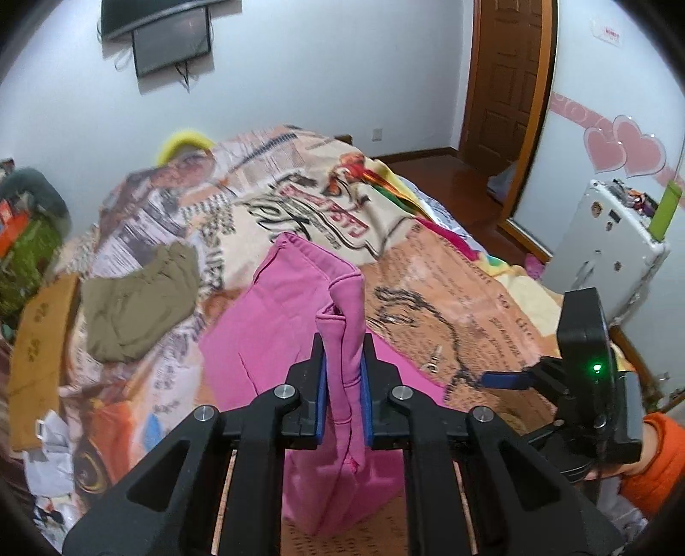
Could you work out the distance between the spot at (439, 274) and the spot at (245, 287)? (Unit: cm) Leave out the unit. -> 28.4
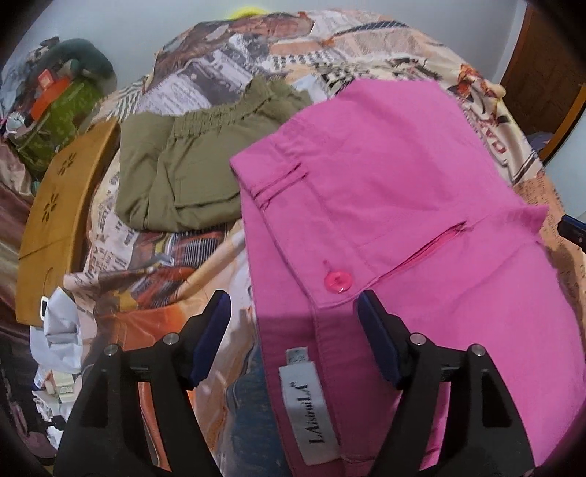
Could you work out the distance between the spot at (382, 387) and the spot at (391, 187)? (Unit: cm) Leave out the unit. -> 13.8
